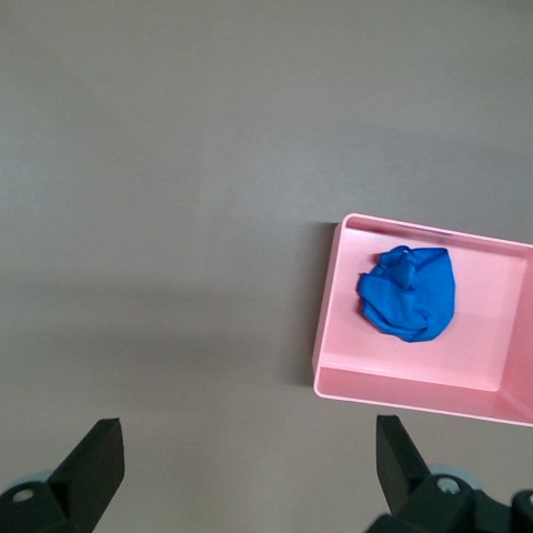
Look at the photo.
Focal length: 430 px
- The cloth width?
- Approximately 14.3 cm.
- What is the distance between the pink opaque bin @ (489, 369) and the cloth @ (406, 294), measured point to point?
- Approximately 20.9 cm.
